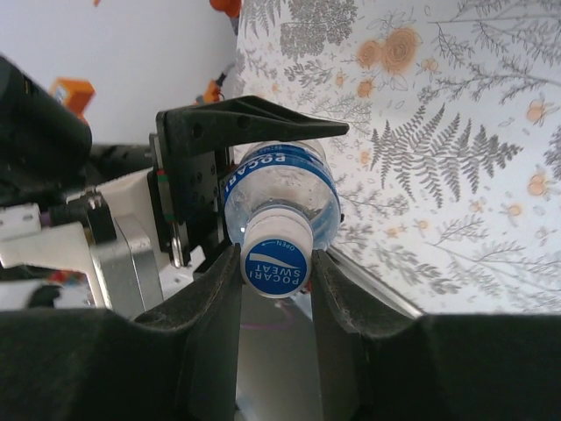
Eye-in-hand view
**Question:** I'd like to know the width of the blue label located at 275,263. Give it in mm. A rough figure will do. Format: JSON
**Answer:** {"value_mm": 24}

